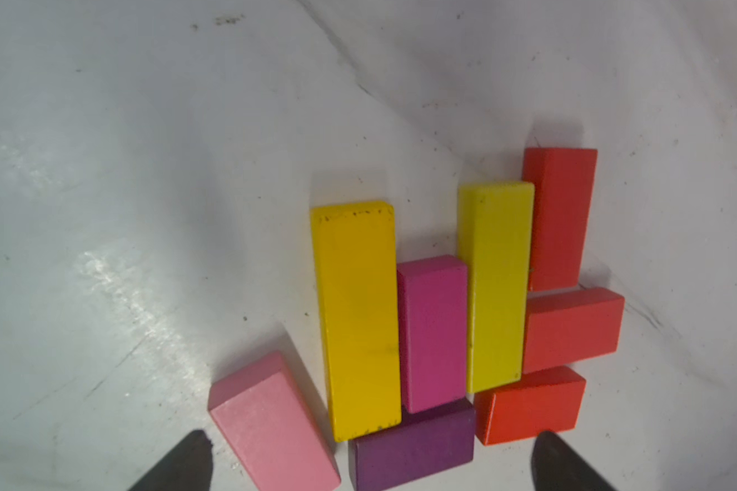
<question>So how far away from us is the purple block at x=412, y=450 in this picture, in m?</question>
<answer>That's 0.167 metres.</answer>
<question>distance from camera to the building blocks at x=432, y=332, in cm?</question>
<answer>Roughly 15.6 centimetres from the viewpoint.</answer>
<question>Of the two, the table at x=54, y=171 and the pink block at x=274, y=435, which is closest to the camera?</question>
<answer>That would be the table.</answer>
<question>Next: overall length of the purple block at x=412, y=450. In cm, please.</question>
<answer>Roughly 6.1 centimetres at its longest.</answer>
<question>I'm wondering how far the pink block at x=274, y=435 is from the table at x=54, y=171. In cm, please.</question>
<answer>About 11.1 centimetres.</answer>
